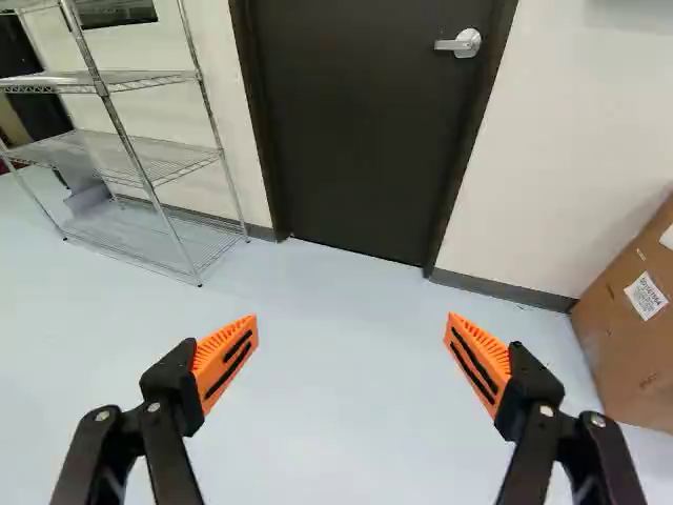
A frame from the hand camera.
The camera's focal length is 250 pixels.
- Has the door located at (359, 126) got more than 2 meters of space between it and the camera?
[A] No
[B] Yes
- A
- Estimate depth: the lever located at (460, 43).
[A] 0.779 meters
[B] 0.434 meters
[C] 1.398 meters
- A
- Say the depth of the spot at pixel (435, 345).
[A] 3.373 meters
[B] 1.891 meters
[C] 1.060 meters
[D] 6.015 meters
- C
- Let me know the depth of the spot at pixel (398, 341).
[A] 1.073 meters
[B] 0.536 meters
- A
- Which object has the greater depth, the spot at pixel (506, 424) or the spot at pixel (201, 216)?
[A] the spot at pixel (506, 424)
[B] the spot at pixel (201, 216)
- B
- Measure the lever located at (460, 43) to the door located at (359, 126), straight line.
[A] 0.289 meters
[B] 1.049 meters
[C] 0.683 meters
[D] 0.445 meters
- D
- Give me the depth of the spot at pixel (539, 314).
[A] 0.445 meters
[B] 0.725 meters
[C] 1.181 meters
[D] 1.923 meters
- C
- Let me know the depth of the spot at pixel (128, 301).
[A] 4.583 meters
[B] 2.361 meters
[C] 1.216 meters
- C
